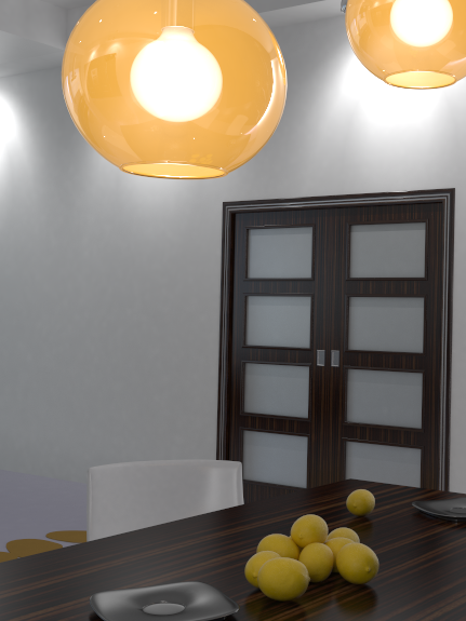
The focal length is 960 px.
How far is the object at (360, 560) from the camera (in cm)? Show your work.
Opposite edges: (335, 563), (379, 563)
Real size ~ 8.4 cm
Size in pixels = 379 - 335 = 44 px
Depth = focal length * real size / size in pixels = 960 * 8.4 / 44 = 183.3 cm
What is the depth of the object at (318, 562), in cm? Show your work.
Opposite edges: (308, 544), (327, 577)
Real size ~ 7.4 cm
Size in pixels = sqrt((327 - 308)**2 + (577 - 544)**2) = 38 px
Depth = focal length * real size / size in pixels = 960 * 7.4 / 38 = 186.9 cm
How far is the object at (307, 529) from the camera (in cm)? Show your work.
Opposite edges: (290, 531), (328, 531)
Real size ~ 7.5 cm
Size in pixels = 328 - 290 = 38 px
Depth = focal length * real size / size in pixels = 960 * 7.5 / 38 = 189.5 cm
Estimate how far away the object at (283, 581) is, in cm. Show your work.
Opposite edges: (257, 579), (310, 579)
Real size ~ 9.4 cm
Size in pixels = 310 - 257 = 53 px
Depth = focal length * real size / size in pixels = 960 * 9.4 / 53 = 170.3 cm
